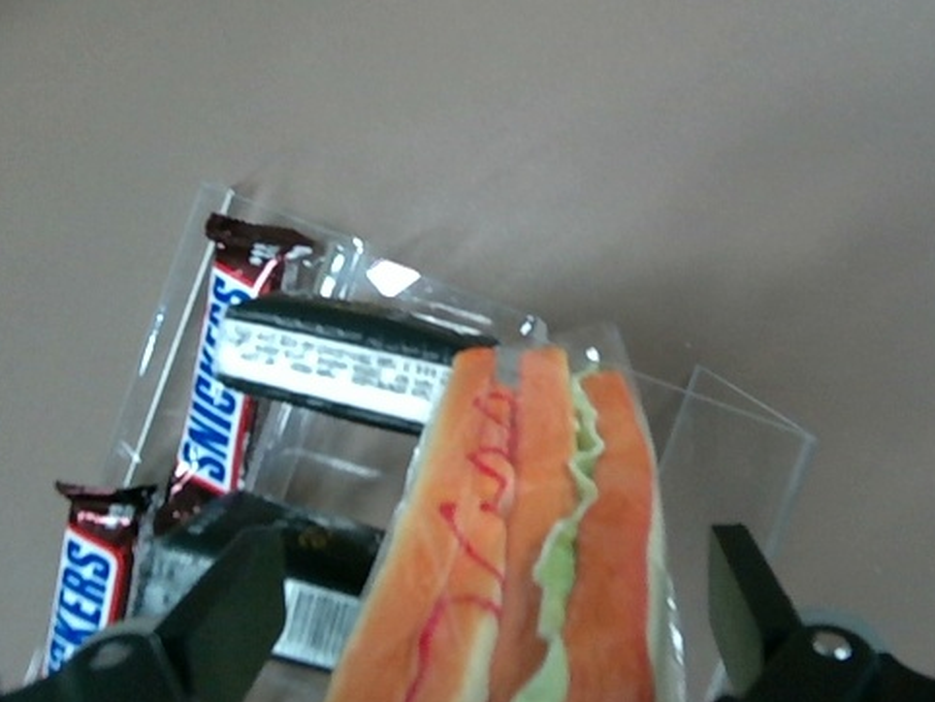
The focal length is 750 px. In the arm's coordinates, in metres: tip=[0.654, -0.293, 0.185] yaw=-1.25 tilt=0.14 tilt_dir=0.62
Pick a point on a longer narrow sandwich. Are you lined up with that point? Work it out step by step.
Longer narrow sandwich: at (509, 625)
Going straight down, the gripper lands at: (502, 534)
Gap right in the picture ≈ 0.004 m
Gap up in the picture ≈ -0.003 m
Picture right, in the arm's axes = (cos(yaw), sin(yaw)) = (cos(-1.25), sin(-1.25)) = (0.315, -0.949)
Picture up, in the arm's axes = (-sin(yaw), cos(yaw)) = (0.949, 0.315)
Move = gap right × picture right + gap up × picture up = 0.004 × (0.315, -0.949) + (-0.003) × (0.949, 0.315) = (-0.002, -0.005) m
Goal = tip + move = (0.654, -0.293) + (-0.002, -0.005) = (0.652, -0.298) m
Length of the move = √((-0.002)² + (-0.005)²) = 0.005 m
Lined up (within 0.02 m)? 0.005 < 0.02, so yes
